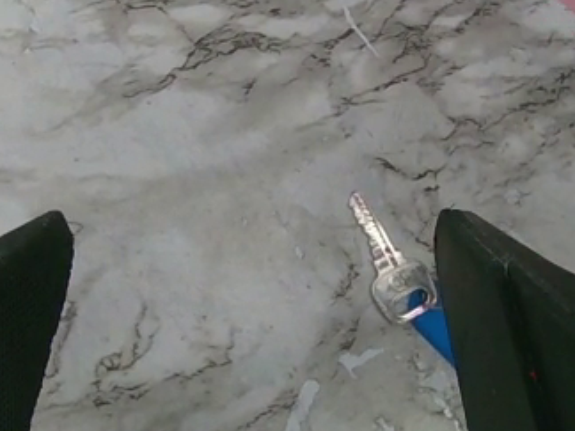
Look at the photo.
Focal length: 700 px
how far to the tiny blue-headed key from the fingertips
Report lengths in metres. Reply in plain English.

Estimated at 0.133 m.

